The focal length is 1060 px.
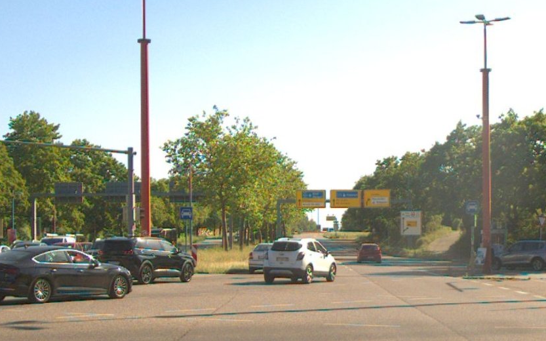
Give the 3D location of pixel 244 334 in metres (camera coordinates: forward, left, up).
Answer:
(17.58, 0.49, -2.61)

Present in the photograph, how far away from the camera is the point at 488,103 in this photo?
5508 cm

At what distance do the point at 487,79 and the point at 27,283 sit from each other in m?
34.8

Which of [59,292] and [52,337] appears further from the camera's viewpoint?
[59,292]

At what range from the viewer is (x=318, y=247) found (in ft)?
135

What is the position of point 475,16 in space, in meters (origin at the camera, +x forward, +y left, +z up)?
(54.18, -10.34, 7.44)

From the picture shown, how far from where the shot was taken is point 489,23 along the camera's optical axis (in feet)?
184

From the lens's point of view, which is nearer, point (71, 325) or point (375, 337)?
point (375, 337)

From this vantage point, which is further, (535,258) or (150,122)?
(535,258)

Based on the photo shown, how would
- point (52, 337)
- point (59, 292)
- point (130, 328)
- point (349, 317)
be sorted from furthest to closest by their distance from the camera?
point (59, 292) → point (349, 317) → point (130, 328) → point (52, 337)

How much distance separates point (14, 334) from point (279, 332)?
14.5 feet

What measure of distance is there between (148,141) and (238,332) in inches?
1216

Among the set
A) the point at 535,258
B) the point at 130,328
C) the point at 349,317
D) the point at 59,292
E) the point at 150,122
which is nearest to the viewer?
the point at 130,328

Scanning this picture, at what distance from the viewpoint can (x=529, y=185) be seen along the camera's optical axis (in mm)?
75509

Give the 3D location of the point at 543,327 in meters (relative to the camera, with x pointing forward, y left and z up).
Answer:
(19.23, -4.99, -2.74)

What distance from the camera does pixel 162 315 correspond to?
22.0m

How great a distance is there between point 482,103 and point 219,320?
3739cm

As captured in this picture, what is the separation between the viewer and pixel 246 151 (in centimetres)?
8011

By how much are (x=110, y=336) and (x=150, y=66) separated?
32.1 meters

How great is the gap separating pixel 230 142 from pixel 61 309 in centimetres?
5648

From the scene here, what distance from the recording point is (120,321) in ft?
66.6

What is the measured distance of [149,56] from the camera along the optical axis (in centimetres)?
4859

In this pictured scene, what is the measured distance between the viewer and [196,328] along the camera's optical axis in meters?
18.7
